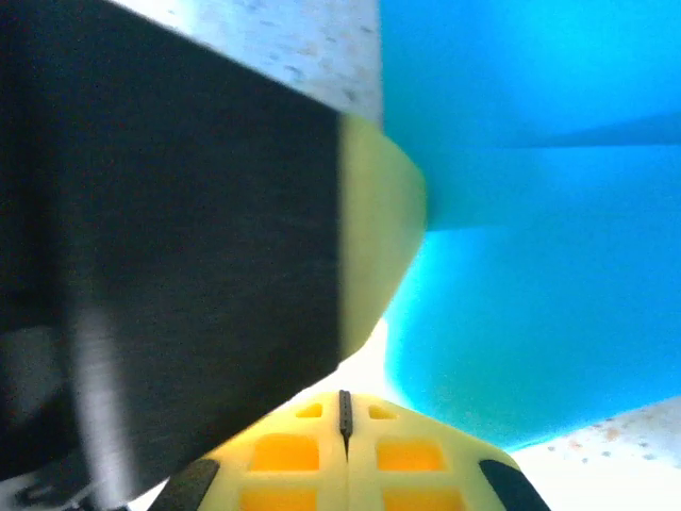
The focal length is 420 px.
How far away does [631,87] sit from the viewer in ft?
0.206

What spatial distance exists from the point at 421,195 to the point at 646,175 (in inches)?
1.46

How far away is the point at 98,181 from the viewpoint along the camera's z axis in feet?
0.128

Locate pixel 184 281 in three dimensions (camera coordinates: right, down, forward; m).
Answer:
(-0.017, 0.002, 0.046)

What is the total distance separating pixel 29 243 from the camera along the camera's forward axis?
3.9 cm

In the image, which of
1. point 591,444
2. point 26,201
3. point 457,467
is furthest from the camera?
point 591,444

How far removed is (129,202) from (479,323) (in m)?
0.073

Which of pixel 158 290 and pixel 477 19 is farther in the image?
pixel 477 19

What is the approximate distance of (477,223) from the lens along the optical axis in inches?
3.29

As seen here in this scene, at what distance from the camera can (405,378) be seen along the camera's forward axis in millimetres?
106

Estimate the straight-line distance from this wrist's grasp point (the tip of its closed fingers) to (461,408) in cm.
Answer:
2.7

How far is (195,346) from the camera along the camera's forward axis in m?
0.048

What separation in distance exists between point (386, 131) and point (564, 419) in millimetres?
70

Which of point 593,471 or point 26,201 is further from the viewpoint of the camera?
point 593,471

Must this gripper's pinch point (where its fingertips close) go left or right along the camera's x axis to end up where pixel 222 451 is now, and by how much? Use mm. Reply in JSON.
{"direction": "left", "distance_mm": 20}

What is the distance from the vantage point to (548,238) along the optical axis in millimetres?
76

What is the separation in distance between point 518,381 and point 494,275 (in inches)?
0.92

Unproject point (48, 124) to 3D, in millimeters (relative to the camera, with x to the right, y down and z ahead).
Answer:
(-26, -12, 37)

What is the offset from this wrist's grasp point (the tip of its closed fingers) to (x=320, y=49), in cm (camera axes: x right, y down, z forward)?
(-0.6, -8.3, 0.3)

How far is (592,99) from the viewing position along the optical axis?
0.217 feet

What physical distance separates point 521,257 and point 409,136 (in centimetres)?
3.4

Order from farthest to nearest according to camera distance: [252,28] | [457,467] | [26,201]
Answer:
[252,28], [457,467], [26,201]

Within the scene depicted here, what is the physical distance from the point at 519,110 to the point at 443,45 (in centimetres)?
1.9

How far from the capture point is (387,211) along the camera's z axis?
61 millimetres

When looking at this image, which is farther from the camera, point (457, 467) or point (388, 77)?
point (388, 77)

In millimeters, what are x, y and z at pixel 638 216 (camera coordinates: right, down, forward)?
(48, -7, 66)
